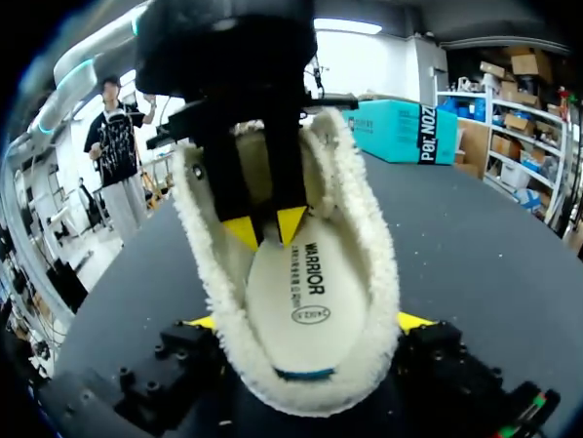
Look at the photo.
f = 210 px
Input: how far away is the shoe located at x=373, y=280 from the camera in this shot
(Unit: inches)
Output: 2.7
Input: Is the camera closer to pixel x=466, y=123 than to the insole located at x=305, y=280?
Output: No
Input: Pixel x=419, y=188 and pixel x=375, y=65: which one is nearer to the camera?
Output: pixel x=419, y=188
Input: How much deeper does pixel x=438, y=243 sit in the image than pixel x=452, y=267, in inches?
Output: 1.2
